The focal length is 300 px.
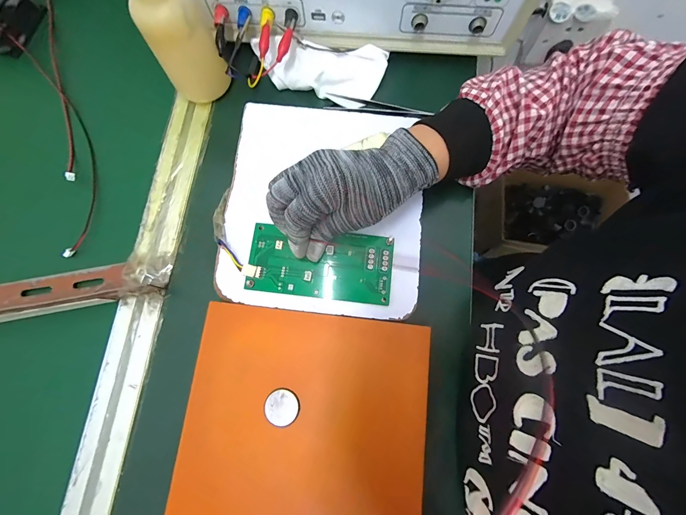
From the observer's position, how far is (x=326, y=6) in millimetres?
305

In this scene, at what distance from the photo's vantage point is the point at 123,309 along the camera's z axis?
29.5 centimetres

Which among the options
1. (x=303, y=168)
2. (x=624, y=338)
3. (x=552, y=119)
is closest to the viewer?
(x=624, y=338)

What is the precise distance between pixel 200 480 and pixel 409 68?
1.443ft

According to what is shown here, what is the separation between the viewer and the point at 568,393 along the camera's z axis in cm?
18.1

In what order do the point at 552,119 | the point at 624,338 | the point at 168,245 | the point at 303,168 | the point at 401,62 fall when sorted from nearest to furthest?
the point at 624,338 → the point at 303,168 → the point at 552,119 → the point at 168,245 → the point at 401,62

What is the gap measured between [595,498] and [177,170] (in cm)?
41.7

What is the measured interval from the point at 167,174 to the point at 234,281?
150mm

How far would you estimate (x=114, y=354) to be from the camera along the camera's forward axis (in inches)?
11.24

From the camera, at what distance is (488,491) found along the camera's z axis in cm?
20.6

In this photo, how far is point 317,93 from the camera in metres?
0.339

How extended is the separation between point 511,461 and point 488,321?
0.312 ft

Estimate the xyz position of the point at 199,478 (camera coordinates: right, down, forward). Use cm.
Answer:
(-10.9, 16.8, 22.7)

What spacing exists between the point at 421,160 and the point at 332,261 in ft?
0.389

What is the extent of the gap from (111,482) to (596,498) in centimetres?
35.8

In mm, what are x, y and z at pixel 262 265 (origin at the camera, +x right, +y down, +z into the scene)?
(-76, 8, 283)

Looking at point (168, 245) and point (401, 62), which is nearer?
point (168, 245)

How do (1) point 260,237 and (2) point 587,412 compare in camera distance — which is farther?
(1) point 260,237

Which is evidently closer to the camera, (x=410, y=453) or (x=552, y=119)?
(x=410, y=453)

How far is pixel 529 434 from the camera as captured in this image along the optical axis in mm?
190

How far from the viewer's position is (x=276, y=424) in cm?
24.7

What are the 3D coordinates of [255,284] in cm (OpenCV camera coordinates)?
(-8.2, 2.5, 28.1)

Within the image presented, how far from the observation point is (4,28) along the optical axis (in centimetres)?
35.0
